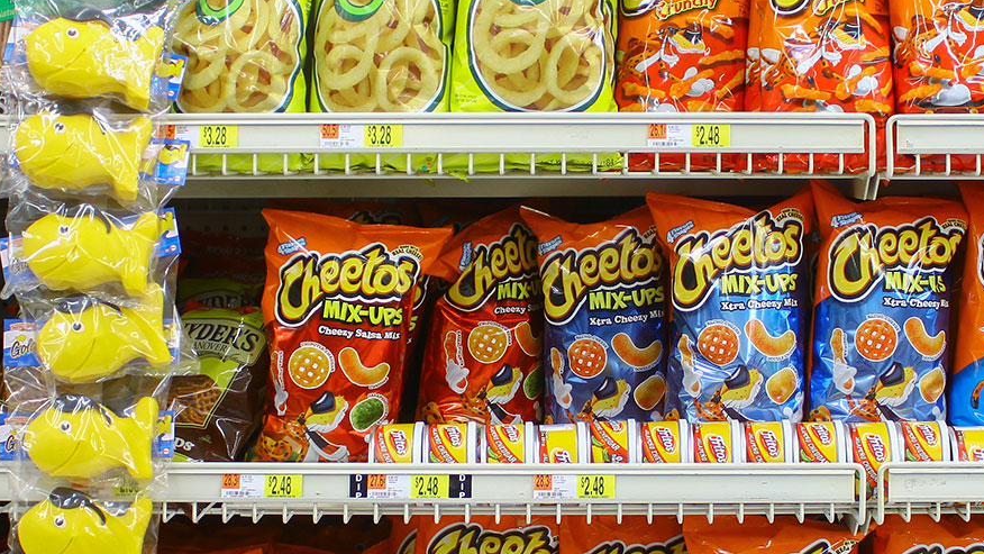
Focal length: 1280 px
[request] Along the viewing direction, how far away is the orange snack bag at (336, 332)?
[reply] 1.55 m
[request] How far from the camera would you say the spot at pixel (764, 137) is?
[reply] 1.43 m
[request] What is the depth value of the spot at pixel (313, 321)?
[reply] 1.55 m
